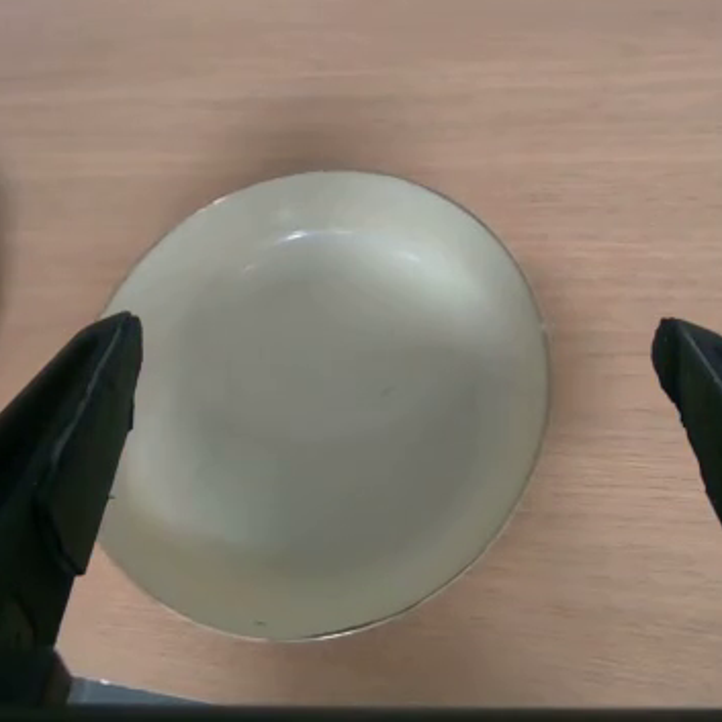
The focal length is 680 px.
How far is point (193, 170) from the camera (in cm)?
28.5
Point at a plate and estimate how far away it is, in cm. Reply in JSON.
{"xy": [324, 395], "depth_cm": 22.8}
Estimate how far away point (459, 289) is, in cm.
22.2
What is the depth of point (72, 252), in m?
0.287
